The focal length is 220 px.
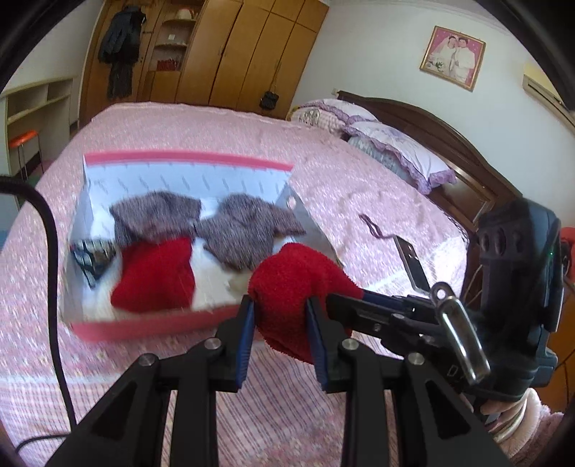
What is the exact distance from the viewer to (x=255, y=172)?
297mm

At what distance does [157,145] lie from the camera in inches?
18.75

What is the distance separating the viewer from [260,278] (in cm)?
12.9

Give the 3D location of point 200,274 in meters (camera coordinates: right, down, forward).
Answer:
(-0.087, 0.033, 0.236)

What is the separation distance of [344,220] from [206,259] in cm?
31.0

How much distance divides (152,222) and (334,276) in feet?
0.57

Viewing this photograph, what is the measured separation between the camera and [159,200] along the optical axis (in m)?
0.23

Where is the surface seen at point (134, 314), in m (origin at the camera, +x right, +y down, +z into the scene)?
(-0.128, 0.062, 0.160)

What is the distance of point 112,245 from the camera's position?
0.569 feet

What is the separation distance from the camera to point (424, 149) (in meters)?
1.10

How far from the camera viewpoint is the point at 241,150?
1.994 ft

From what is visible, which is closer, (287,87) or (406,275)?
(406,275)

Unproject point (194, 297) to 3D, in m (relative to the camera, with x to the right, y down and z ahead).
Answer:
(-0.087, 0.055, 0.213)

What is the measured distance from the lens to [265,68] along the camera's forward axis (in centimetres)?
231.5

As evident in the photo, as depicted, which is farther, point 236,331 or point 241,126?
point 241,126

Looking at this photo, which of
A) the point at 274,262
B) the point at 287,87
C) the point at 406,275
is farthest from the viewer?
the point at 287,87

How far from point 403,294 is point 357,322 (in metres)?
0.30

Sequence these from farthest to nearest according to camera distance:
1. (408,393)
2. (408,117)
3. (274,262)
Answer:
(408,117), (274,262), (408,393)

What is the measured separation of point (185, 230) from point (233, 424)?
19.8cm

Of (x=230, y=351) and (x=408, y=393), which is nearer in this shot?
(x=408, y=393)

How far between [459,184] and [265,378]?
180.7 centimetres

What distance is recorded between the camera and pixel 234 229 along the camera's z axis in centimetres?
27.7

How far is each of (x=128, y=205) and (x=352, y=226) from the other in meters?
0.41
